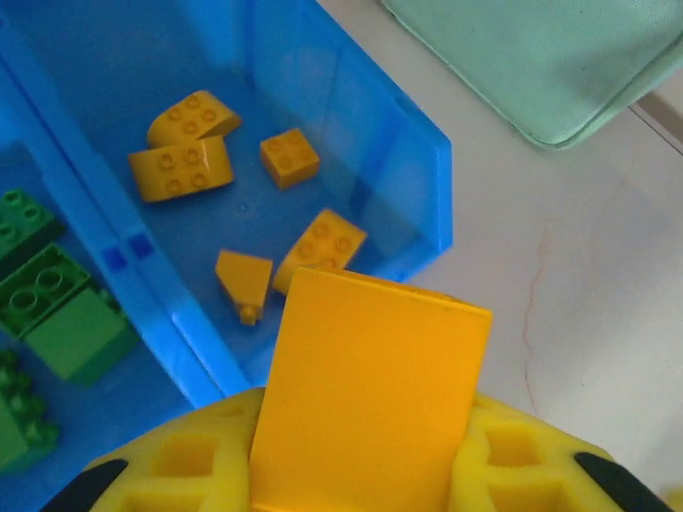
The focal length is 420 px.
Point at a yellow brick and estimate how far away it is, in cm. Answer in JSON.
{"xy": [195, 165], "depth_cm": 27.8}
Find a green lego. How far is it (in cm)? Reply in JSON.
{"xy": [50, 277], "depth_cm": 23.7}
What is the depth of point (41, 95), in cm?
18.0
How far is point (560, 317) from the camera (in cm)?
30.8
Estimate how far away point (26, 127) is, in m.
0.172
